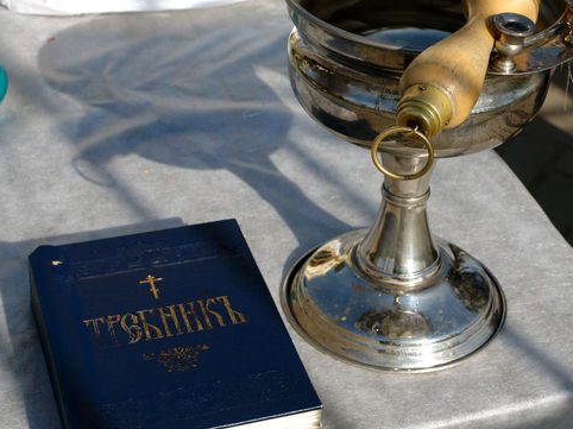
For this image, is the camera closer to pixel [84, 171] or not, when compared with the chalice base?
Options: No | Yes
=> No
Which one's nearer, pixel [372, 108] or pixel [208, 183]?
Options: pixel [372, 108] | pixel [208, 183]
=> pixel [372, 108]
Report the depth value at pixel [233, 338].
Options: 1352 millimetres | 583 millimetres | 888 millimetres
=> 888 millimetres
Any idea how far pixel [372, 108] is from the chalice base seen at [394, 308]?
Options: 304 millimetres | 76 millimetres | 152 millimetres
=> 152 millimetres
